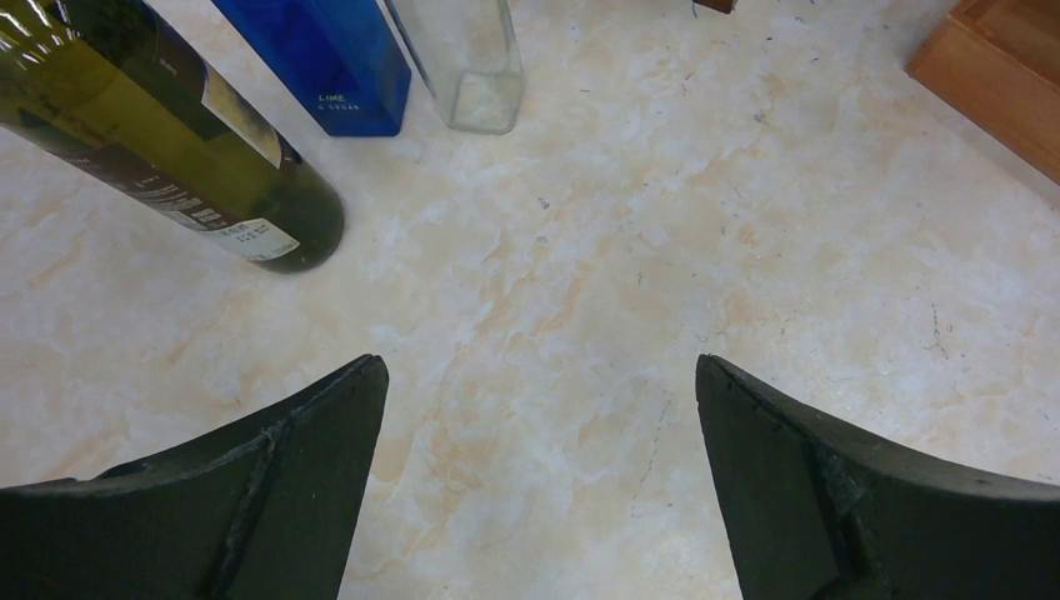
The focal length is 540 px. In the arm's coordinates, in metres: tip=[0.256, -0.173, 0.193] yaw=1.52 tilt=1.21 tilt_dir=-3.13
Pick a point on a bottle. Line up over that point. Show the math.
Bottle: pixel (115, 96)
Where the gripper would land: (589, 431)
Error right in the image ≈ -0.170 m
Error up in the image ≈ 0.115 m
Image right, in the arm's axes = (cos(yaw), sin(yaw)) = (cos(1.52), sin(1.52)) = (0.051, 0.999)
Image up, in the arm's axes = (-sin(yaw), cos(yaw)) = (-0.999, 0.051)
Move = error right * image right + error up * image up = -0.170 * (0.051, 0.999) + 0.115 * (-0.999, 0.051) = (-0.124, -0.164) m
New position = tip + move = (0.256, -0.173) + (-0.124, -0.164) = (0.132, -0.337) m
Distance to move = sqrt((-0.124)^2 + (-0.164)^2) = 0.206 m
Already lined up (within 0.02 m)? 0.206 >= 0.02, so no
